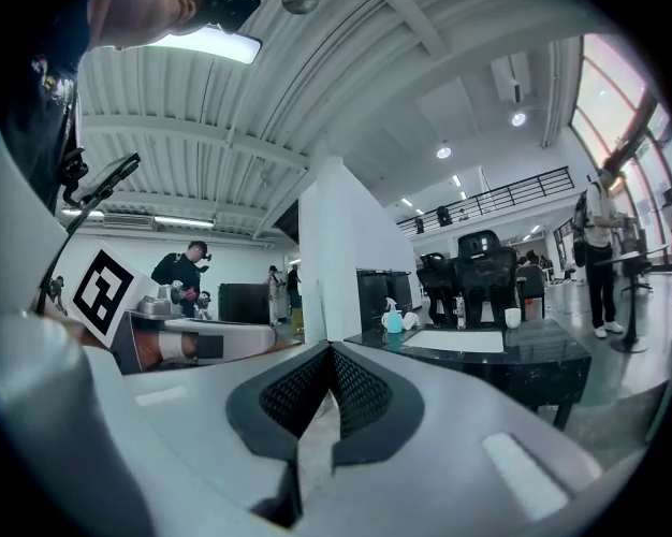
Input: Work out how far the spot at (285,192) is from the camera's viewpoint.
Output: Approx. 2.29 meters
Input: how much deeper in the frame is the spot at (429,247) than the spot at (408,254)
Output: Approx. 1.51 meters
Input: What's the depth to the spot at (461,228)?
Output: Approx. 4.52 meters
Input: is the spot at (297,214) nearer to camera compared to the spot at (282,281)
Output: Yep
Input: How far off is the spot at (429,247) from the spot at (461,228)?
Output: Approx. 1.42 meters
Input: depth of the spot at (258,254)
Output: Approx. 4.32 meters
